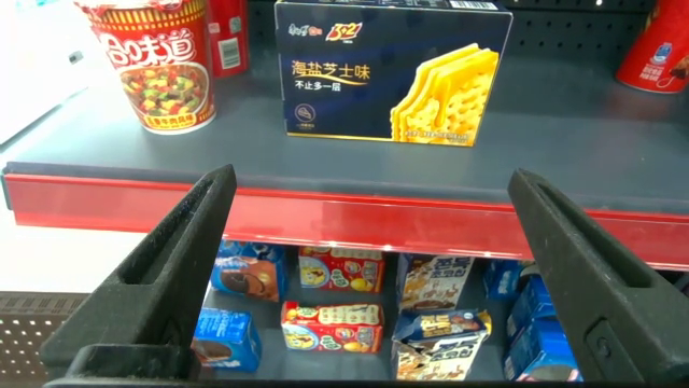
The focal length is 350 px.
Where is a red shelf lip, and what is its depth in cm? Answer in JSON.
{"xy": [395, 224], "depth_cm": 23.9}
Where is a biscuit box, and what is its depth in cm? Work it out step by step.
Position in the image: (389, 60)
Endpoints: (280, 67), (495, 74)
Apparent span = sqrt((495 - 280)^2 + (74 - 67)^2) = 215 px
Physical span: about 15.1 cm
Depth = focal length * physical span / apparent span = 350 * 15.1 / 215 = 24.6 cm
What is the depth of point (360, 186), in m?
0.239
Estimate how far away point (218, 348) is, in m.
0.484
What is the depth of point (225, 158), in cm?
26.1
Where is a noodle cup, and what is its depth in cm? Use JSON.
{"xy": [149, 32], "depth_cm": 23.5}
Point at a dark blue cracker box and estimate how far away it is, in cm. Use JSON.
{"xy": [226, 344], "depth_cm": 47.8}
